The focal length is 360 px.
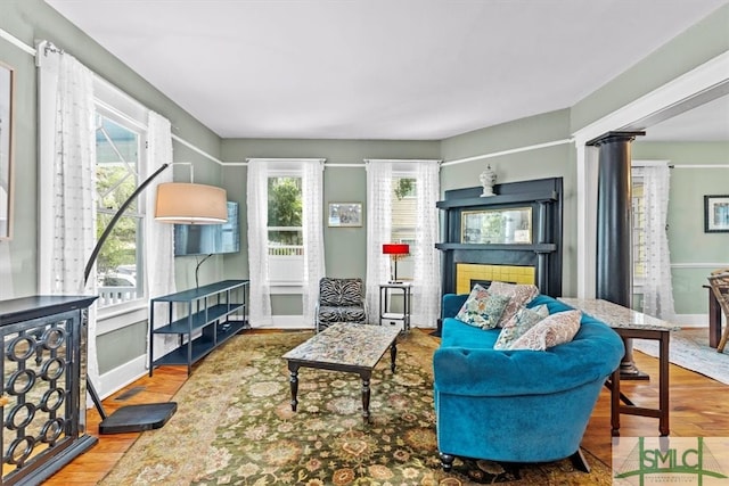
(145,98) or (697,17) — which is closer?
(697,17)

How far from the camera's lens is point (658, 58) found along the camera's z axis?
277 centimetres

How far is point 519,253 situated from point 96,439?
13.9 ft

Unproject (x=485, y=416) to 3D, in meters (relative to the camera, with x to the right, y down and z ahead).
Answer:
(0.61, 0.87, 1.79)

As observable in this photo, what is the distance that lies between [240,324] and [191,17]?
3428 mm

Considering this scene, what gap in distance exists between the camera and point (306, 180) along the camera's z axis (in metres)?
5.11

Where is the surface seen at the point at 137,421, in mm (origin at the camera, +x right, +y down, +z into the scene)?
(-1518, 1194, 2373)

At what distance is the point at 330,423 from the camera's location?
2.41 m

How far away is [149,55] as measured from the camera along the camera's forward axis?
9.44 feet

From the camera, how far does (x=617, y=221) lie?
3311 mm

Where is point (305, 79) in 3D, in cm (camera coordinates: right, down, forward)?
(-54, -152, 328)

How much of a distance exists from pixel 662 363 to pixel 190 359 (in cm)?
372

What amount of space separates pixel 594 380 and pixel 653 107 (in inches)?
91.2

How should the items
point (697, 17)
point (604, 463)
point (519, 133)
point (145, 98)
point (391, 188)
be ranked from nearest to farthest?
point (604, 463)
point (697, 17)
point (145, 98)
point (519, 133)
point (391, 188)

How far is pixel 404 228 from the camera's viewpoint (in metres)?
5.29

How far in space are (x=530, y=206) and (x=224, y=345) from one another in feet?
13.1

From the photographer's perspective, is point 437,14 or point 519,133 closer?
point 437,14

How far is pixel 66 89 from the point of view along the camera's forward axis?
2.36 m

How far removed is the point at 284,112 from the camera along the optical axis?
13.5 ft

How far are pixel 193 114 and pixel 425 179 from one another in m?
3.13

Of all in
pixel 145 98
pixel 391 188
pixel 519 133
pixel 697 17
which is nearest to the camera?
pixel 697 17

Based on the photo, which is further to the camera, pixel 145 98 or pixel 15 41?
pixel 145 98

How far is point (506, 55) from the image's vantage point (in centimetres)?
286
